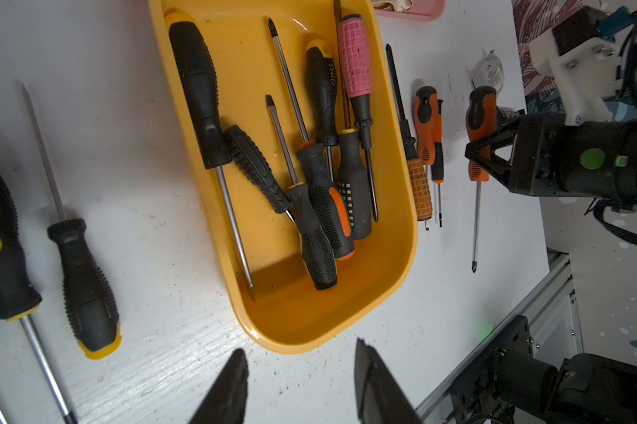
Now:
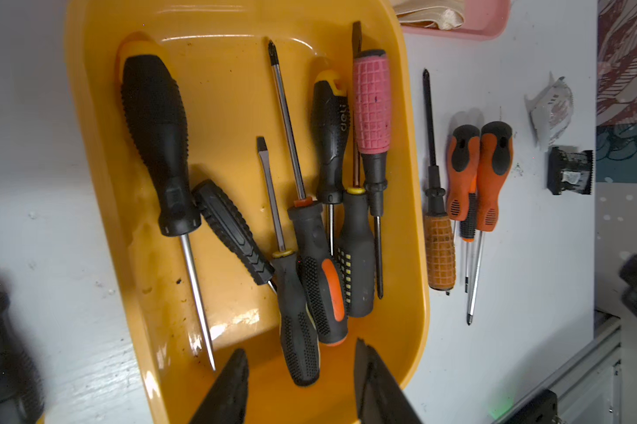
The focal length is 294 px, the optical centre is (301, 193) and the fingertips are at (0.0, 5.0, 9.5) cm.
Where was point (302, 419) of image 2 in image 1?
[324, 312]
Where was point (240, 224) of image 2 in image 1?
[262, 160]
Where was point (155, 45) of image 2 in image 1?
[189, 16]
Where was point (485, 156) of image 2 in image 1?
[443, 110]
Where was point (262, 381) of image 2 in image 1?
[291, 296]
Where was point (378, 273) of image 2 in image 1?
[372, 200]
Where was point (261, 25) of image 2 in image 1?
[261, 7]
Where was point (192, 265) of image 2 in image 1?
[227, 196]
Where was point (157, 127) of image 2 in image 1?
[196, 76]
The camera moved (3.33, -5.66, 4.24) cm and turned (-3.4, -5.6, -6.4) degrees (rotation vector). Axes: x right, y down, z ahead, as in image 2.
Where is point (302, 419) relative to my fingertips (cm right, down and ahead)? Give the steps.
In image 1: (324, 312)
Lens distortion: small
Without the rotation = (324, 312) rotated by (3.4, 5.6, 6.4) degrees = (340, 297)
Parallax in y = 297 - 419 = -122 px
Pixels from centre = 297 - 193 = 104 px
Depth = (focal length * move down - pixels from centre * move ahead) / parallax = (294 * (-5.66) - 104 * 4.24) / (-122) = (-1664.04 - 440.96) / (-122) = -2105 / (-122) = 17.3 cm
Right of the camera ≈ 0.1 cm
Down from the camera ≈ 12.5 cm
Offset = (right, down, depth) - fingertips = (0.1, 12.5, 17.3) - (0.0, 5.0, 9.5) = (0.1, 7.5, 7.8) cm
If I closed now, would that point be between the fingertips? no
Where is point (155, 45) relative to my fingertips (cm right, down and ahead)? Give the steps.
In image 1: (189, 16)
Lens distortion: small
Without the rotation = (189, 16) rotated by (3.4, 5.6, 6.4) degrees = (238, -13)
Parallax in x = 238 - 155 = 83 px
Pixels from centre = 238 - 301 = -63 px
Depth = (focal length * move right - pixels from centre * move ahead) / parallax = (294 * 3.33 - (-63) * 4.24) / 83 = (979.02 - (-267.12)) / 83 = 1246.14 / 83 = 15.0 cm
Right of the camera ≈ -7.5 cm
Down from the camera ≈ -7.1 cm
Offset = (right, down, depth) - fingertips = (-7.5, -7.1, 15.0) - (0.0, 5.0, 9.5) = (-7.5, -12.1, 5.5) cm
If I closed now, would that point be between the fingertips? no
